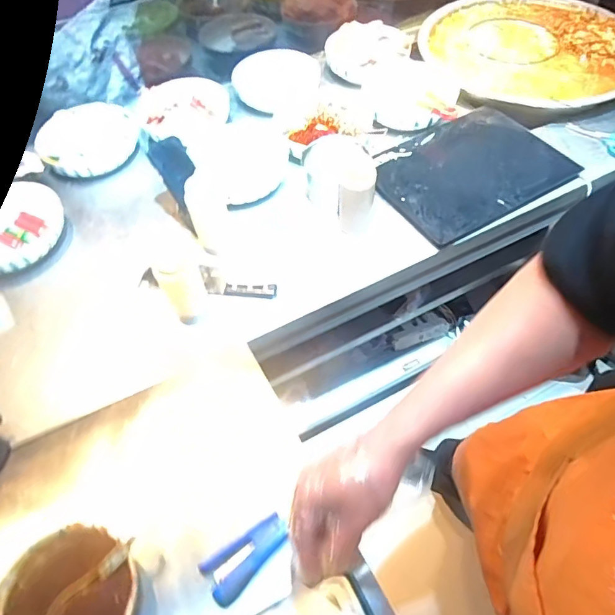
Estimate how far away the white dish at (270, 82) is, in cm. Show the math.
Opposite edges: (231, 82), (320, 82)
Actual size ~ 23.7 cm
Size in pixels = 320 - 231 = 89 px
Focal length ~ 460 px
Depth = focal length * actual size / size in pixels = 460 * 23.7 / 89 = 122.5 cm
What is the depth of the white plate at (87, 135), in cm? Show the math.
Opposite edges: (33, 141), (138, 140)
Actual size ~ 24.6 cm
Size in pixels = sqrt((138 - 33)**2 + (141 - 140)**2) = 105 px
Depth = focal length * actual size / size in pixels = 460 * 24.6 / 105 = 107.8 cm
